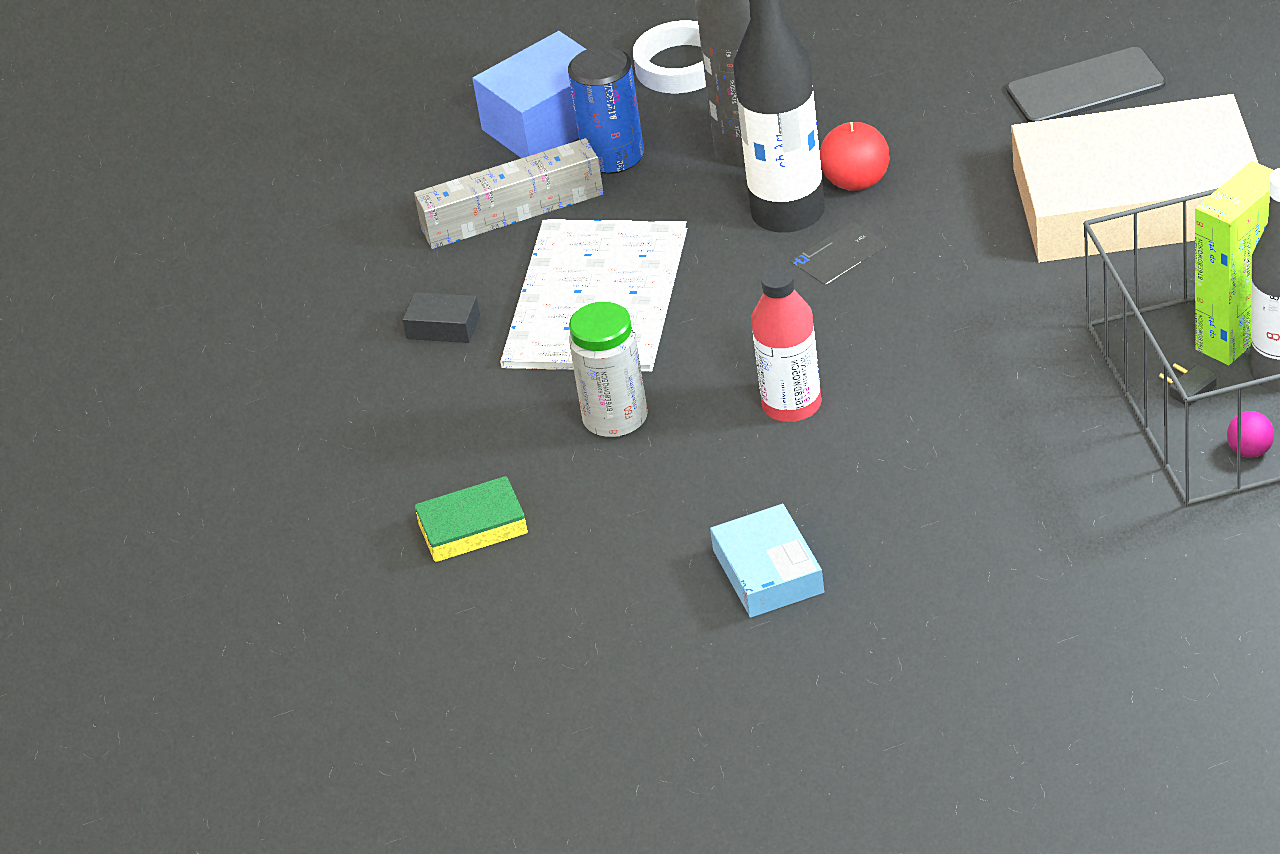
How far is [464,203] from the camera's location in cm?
334.8

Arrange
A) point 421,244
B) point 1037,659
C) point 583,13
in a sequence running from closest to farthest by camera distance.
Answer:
1. point 1037,659
2. point 421,244
3. point 583,13

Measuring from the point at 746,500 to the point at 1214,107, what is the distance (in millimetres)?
671

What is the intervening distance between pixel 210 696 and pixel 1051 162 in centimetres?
99.8

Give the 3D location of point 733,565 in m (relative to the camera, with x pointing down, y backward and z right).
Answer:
(0.124, -2.933, 0.084)

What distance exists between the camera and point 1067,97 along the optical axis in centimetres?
342.1

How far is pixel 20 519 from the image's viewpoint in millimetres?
3137

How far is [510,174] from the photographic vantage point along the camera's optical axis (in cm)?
336.6

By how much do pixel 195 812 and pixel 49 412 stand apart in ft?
1.907

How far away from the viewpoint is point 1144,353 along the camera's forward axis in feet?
9.772

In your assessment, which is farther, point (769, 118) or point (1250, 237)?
point (769, 118)

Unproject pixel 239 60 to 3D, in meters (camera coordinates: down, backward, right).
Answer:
(-0.410, -3.663, -0.448)

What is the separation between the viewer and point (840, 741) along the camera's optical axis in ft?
9.197

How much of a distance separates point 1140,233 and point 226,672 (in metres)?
0.998

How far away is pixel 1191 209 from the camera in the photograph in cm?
321.1

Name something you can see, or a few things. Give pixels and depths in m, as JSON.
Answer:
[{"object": "sponge", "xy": [471, 518], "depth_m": 3.027}, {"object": "ball", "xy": [1251, 434], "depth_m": 2.972}]

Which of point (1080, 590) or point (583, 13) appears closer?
point (1080, 590)

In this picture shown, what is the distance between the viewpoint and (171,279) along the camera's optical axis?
3.384 m
